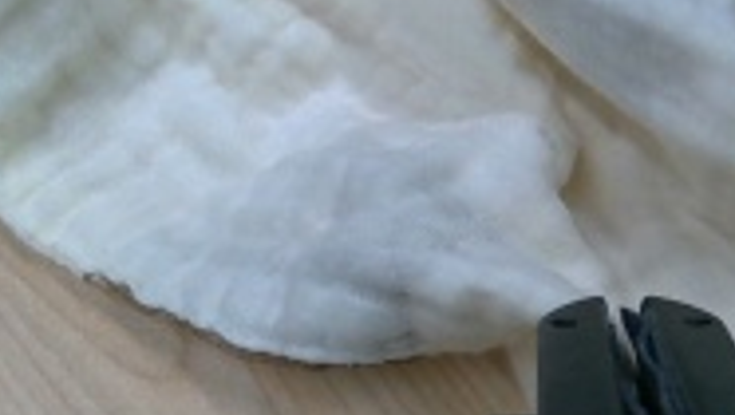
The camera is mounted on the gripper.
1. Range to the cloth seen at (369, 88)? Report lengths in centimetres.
Estimated at 13.6 cm.
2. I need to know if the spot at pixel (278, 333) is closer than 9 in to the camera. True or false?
True
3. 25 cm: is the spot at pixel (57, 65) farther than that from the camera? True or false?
False
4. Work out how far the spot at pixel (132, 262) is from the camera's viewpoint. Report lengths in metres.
It's about 0.133 m away.
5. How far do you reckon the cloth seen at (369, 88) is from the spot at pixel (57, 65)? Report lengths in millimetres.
The distance is about 48 mm.
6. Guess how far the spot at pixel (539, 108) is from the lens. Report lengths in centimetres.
About 12.1 cm.
